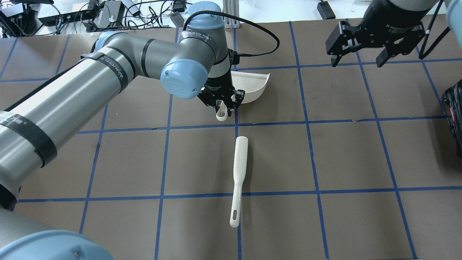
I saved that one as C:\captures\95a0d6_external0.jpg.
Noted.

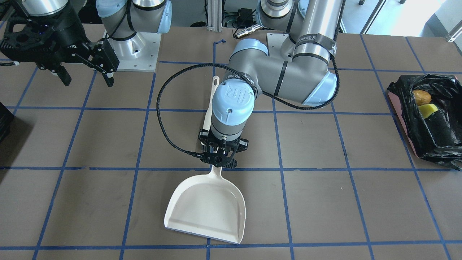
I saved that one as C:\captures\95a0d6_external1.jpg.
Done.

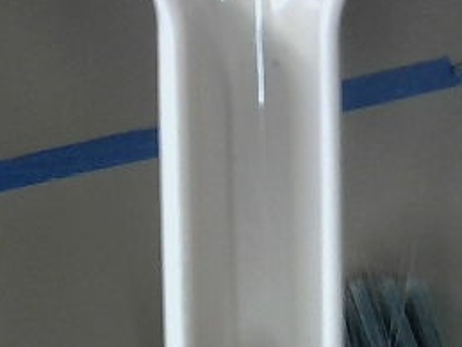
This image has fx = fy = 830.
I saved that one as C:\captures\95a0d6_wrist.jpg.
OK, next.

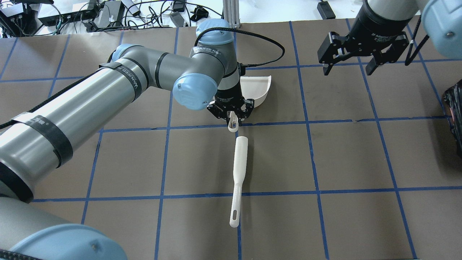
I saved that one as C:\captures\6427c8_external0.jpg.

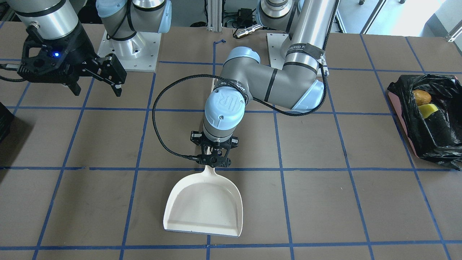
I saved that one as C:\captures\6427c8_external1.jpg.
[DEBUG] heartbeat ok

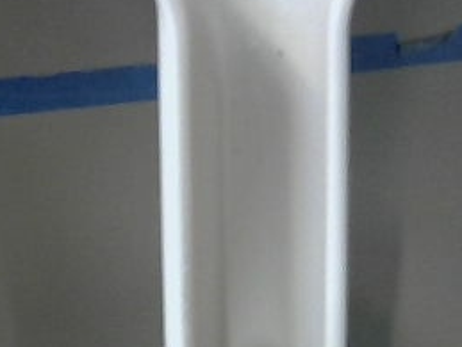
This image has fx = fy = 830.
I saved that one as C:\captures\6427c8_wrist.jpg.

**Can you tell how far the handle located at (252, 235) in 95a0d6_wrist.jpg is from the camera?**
5.9 inches

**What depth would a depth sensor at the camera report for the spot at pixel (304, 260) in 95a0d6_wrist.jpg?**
5.8 inches

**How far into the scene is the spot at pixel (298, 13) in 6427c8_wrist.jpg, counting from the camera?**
6.0 inches

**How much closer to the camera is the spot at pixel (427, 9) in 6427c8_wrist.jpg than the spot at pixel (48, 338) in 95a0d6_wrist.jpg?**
1.5 inches

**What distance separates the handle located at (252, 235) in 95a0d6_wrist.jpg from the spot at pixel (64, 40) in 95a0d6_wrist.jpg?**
4.3 inches

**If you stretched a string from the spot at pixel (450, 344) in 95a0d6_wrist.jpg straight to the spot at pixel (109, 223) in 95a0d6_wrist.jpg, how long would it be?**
4.7 inches

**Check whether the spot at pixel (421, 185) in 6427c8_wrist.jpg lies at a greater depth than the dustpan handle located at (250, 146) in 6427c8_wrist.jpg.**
yes

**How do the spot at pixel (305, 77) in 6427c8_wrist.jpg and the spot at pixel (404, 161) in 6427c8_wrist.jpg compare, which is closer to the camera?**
the spot at pixel (305, 77) in 6427c8_wrist.jpg

